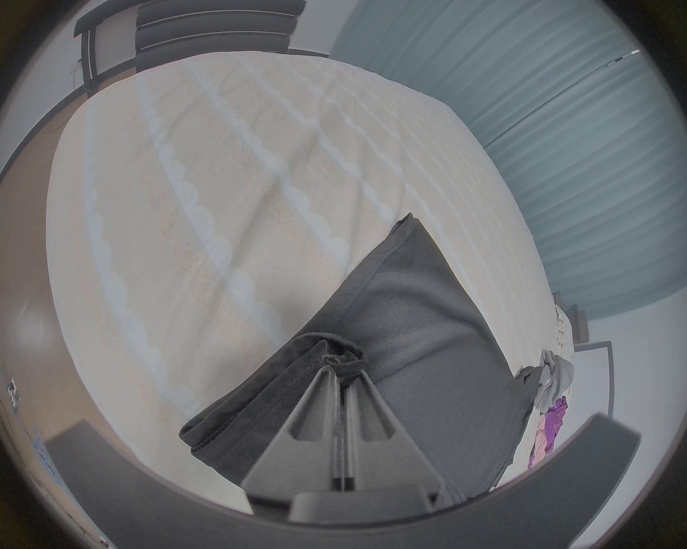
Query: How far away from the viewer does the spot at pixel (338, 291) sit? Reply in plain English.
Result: About 145 mm from the camera.
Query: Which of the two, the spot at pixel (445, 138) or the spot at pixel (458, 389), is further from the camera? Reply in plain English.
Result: The spot at pixel (445, 138) is further.
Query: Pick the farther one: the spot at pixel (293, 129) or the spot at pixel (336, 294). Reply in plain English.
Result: It would be the spot at pixel (293, 129).
